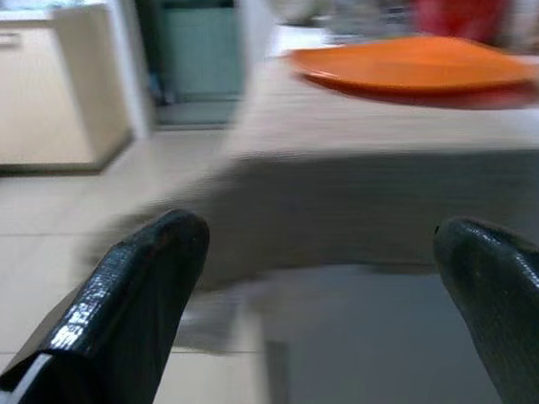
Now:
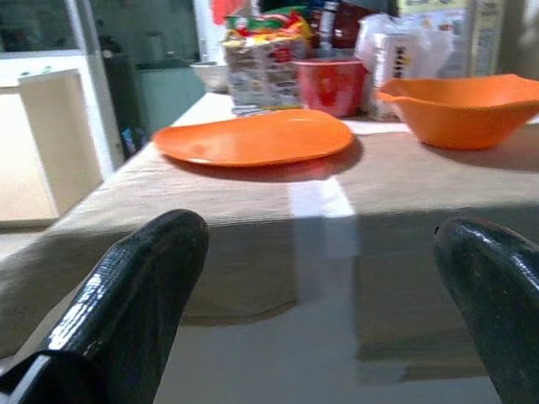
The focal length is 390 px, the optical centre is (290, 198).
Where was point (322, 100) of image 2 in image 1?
[449, 27]
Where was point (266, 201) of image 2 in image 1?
[488, 128]
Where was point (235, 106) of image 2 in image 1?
[335, 35]
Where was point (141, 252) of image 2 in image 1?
on the gripper
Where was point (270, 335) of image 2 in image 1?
hidden
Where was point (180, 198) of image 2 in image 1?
[375, 122]
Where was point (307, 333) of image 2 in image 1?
hidden
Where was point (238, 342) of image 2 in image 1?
[428, 290]
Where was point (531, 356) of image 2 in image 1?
on the gripper
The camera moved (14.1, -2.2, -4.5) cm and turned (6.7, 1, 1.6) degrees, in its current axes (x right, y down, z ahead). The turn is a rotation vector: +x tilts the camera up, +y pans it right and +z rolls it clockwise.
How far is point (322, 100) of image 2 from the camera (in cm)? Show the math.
Match in image 1: (449, 27)
Lens distortion: small
Without the rotation = (449, 27) rotated by (-6.7, -1, -1.6) degrees = (431, 76)
Parallax in x = 431 - 322 = 109 px
Pixels from centre = 431 - 290 = 141 px
Depth = (focal length * move right - pixels from centre * move ahead) / parallax = (390 * 14.1 - 141 * (-4.5)) / 109 = (5499 - (-634.5)) / 109 = 6133.5 / 109 = 56.3 cm
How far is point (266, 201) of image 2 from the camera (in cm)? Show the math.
Match in image 1: (488, 128)
Lens distortion: small
Without the rotation = (488, 128) rotated by (-6.7, -1, -1.6) degrees = (475, 169)
Parallax in x = 475 - 266 = 209 px
Pixels from centre = 475 - 290 = 185 px
Depth = (focal length * move right - pixels from centre * move ahead) / parallax = (390 * 14.1 - 185 * (-4.5)) / 209 = (5499 - (-832.5)) / 209 = 6331.5 / 209 = 30.3 cm
